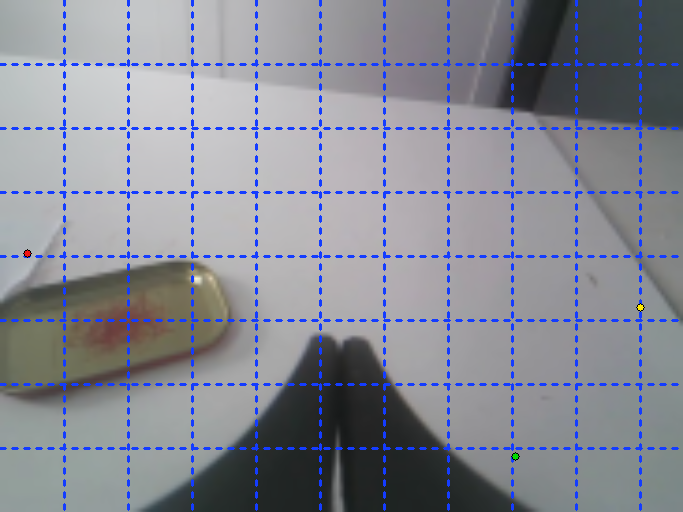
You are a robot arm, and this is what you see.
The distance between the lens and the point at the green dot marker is 0.287 m.
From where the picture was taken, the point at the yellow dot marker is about 0.395 m away.
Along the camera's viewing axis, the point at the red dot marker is 0.389 m out.
